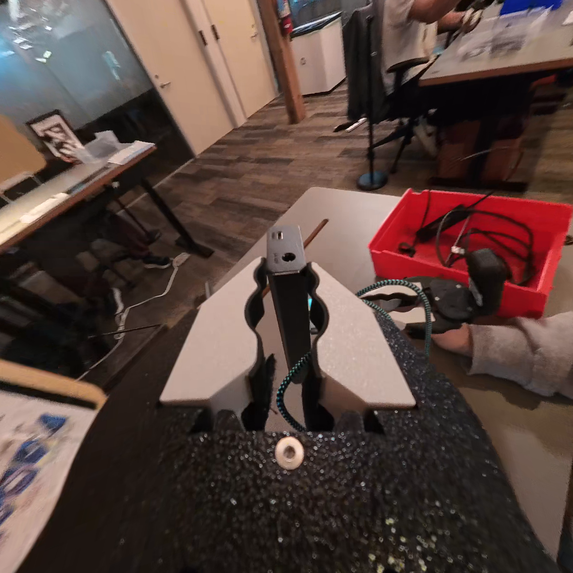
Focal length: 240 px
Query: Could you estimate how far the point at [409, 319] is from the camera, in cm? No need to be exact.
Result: 35 cm
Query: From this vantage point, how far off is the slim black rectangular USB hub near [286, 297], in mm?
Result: 140 mm
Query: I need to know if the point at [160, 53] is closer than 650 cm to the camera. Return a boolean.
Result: true
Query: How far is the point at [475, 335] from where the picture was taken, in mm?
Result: 375 mm
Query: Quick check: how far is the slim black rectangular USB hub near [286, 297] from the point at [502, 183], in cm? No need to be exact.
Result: 207 cm
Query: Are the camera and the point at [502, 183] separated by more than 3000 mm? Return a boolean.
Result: false
